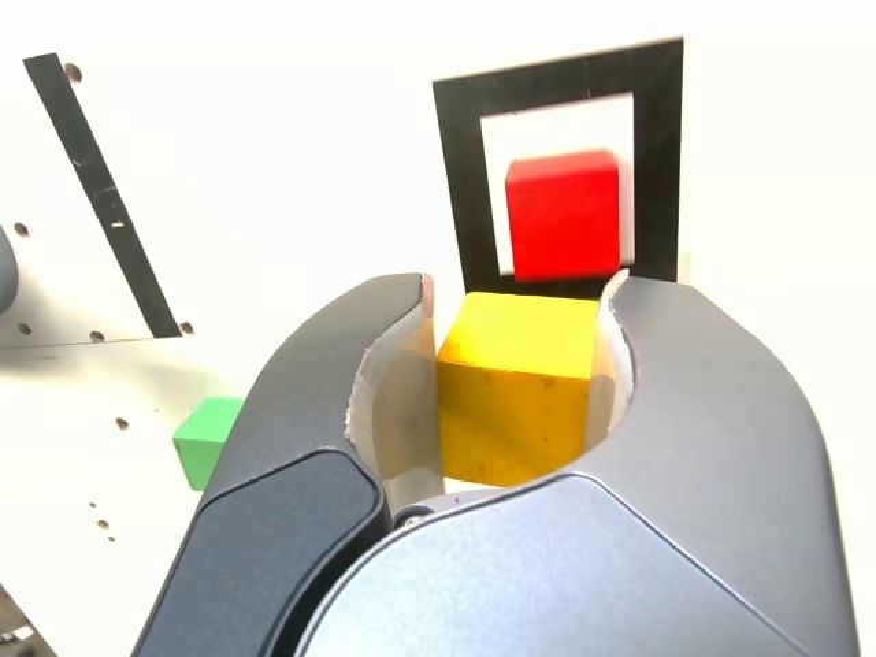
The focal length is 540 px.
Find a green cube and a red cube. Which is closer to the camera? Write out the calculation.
Green cube: pixel (199, 438), depth ≈ 29.2 cm
Red cube: pixel (564, 201), depth ≈ 18.9 cm
Compare the depths: 18.9 < 29.2
Closer to the camera: red cube
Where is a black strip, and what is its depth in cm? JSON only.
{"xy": [47, 74], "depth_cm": 25.0}
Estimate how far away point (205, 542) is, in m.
0.065
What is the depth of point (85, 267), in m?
0.299
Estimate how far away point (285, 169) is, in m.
0.251
